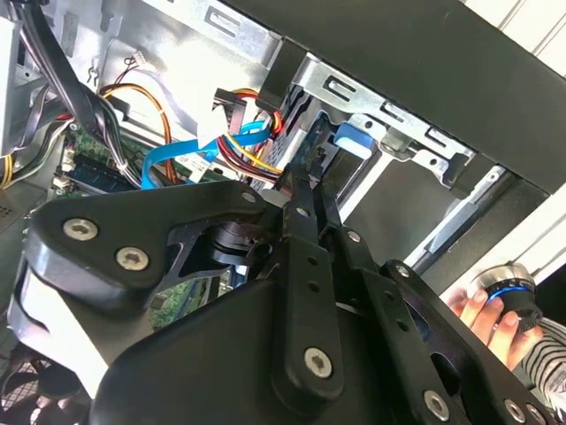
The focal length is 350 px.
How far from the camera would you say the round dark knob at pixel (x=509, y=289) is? Around 0.390 m.
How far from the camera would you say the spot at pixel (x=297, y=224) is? Around 0.113 m.
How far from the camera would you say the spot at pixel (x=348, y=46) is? Around 0.117 m.
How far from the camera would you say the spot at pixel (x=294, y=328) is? Around 0.067 m.
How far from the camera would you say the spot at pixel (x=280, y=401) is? Around 0.060 m.
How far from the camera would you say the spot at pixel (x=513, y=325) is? Around 0.367 m.
